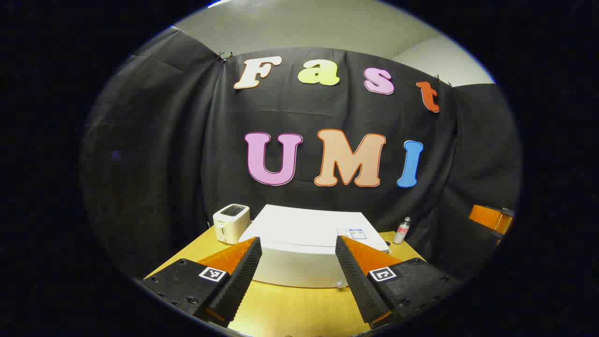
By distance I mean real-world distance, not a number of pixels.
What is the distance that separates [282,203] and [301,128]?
436 millimetres

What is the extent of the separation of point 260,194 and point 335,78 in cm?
80.5

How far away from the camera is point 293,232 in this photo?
0.37m

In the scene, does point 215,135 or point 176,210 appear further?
point 215,135

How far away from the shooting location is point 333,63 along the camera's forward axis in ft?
2.04

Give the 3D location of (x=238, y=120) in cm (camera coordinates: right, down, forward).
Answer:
(-33.3, -31.6, 72.9)

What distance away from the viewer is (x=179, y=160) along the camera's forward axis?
22.94 inches

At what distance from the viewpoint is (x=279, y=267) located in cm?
30.1

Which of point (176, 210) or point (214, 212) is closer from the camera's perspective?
point (176, 210)

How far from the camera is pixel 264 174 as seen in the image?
2.427ft

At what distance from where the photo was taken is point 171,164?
52.7 cm

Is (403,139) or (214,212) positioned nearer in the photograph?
(403,139)

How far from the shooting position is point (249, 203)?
0.75m

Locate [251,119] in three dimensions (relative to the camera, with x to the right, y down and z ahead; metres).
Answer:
(-0.257, -0.310, 0.718)

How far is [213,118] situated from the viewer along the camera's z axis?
71.1 centimetres

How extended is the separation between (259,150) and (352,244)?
27.35 inches

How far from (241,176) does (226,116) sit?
1.298 feet

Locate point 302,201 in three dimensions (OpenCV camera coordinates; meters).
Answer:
(0.014, 0.173, 0.727)

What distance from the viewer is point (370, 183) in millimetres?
673

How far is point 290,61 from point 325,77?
269 millimetres

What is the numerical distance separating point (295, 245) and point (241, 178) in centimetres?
54.9
